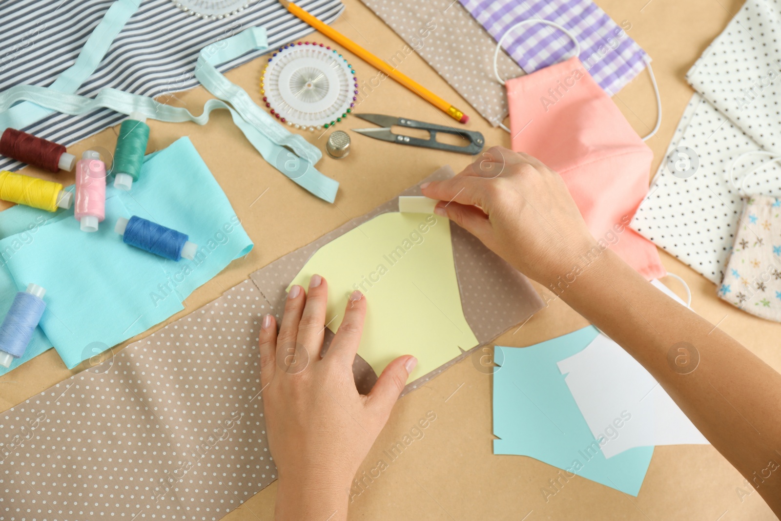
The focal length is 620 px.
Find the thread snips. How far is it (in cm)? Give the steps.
Pixel: (419, 142)
Opposite edges: (353, 114), (484, 144)
Size in pixels = √((484 - 353)² + (144 - 114)²) = 134 px
Real size ≈ 11.3 cm
Distance from the camera = focal length · real size / size in pixels = 620 · 11.3 / 134 = 52.3 cm
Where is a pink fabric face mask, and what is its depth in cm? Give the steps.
Pixel: (585, 152)
Opposite edges: (513, 27), (661, 276)
Size in pixels = √((661 - 513)² + (276 - 27)²) = 290 px
Real size ≈ 24.4 cm
Distance from the camera = focal length · real size / size in pixels = 620 · 24.4 / 290 = 52.2 cm
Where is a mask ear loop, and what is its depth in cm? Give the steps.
Pixel: (529, 23)
Opposite edges: (495, 75), (558, 23)
Size in pixels = √((558 - 495)² + (75 - 23)²) = 82 px
Real size ≈ 7.3 cm
Distance from the camera = focal length · real size / size in pixels = 620 · 7.3 / 82 = 55.2 cm
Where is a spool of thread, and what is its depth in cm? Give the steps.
Pixel: (155, 238)
Opposite edges: (116, 224), (195, 252)
Size in pixels = √((195 - 116)² + (252 - 224)²) = 84 px
Real size ≈ 6.3 cm
Distance from the camera = focal length · real size / size in pixels = 620 · 6.3 / 84 = 46.5 cm
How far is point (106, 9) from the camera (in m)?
0.52
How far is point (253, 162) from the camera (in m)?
0.50
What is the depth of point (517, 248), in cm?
46.3
